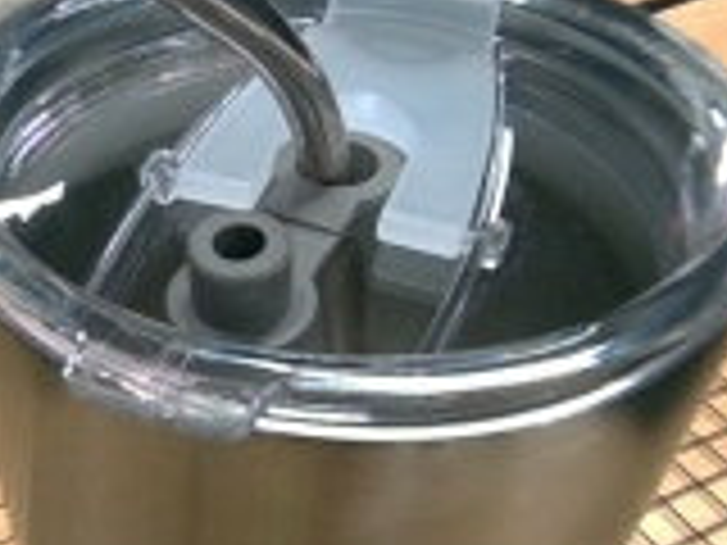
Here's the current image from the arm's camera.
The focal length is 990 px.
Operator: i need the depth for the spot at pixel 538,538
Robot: About 8.9 centimetres.
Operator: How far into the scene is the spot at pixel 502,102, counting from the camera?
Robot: About 12.3 centimetres.
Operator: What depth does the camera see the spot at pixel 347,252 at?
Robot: About 10.1 centimetres.
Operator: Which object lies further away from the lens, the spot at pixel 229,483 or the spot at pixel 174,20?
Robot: The spot at pixel 174,20.
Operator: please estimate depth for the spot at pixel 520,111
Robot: About 12.4 centimetres.
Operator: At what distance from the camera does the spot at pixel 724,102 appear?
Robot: About 10.9 centimetres.
